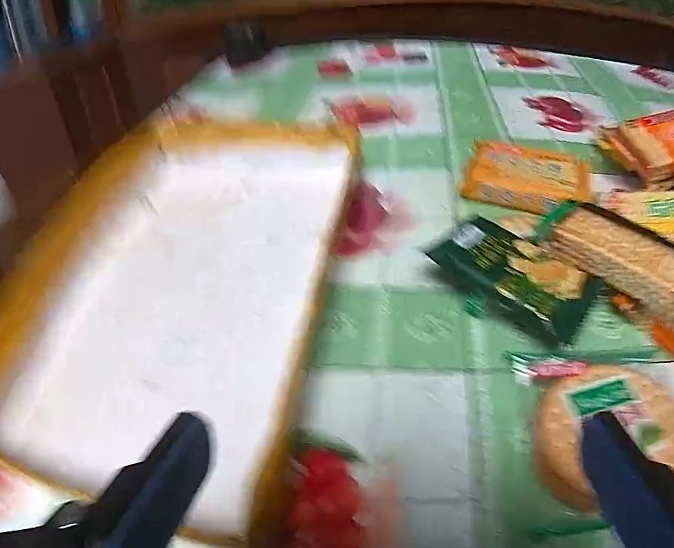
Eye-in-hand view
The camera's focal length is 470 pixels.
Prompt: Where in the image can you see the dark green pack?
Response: (x=510, y=275)

